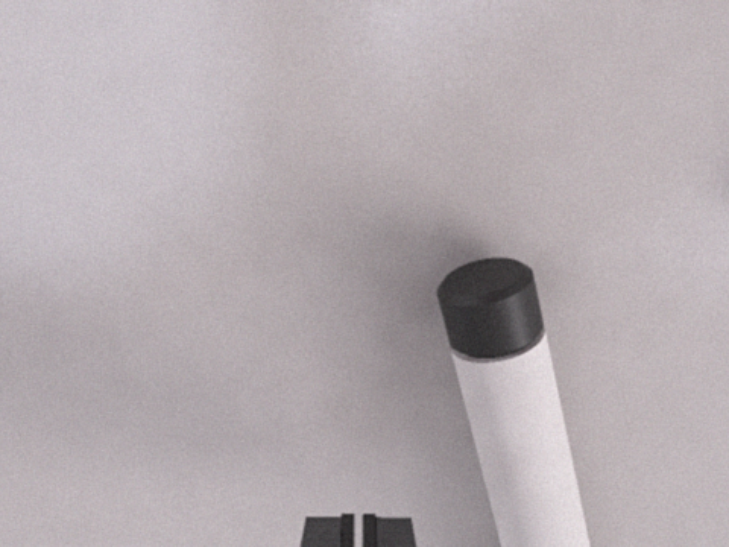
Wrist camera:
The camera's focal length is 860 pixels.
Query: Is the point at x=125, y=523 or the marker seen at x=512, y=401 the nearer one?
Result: The marker seen at x=512, y=401 is the nearer one.
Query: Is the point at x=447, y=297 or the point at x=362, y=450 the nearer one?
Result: The point at x=447, y=297 is the nearer one.
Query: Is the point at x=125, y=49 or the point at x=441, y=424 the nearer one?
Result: The point at x=125, y=49 is the nearer one.
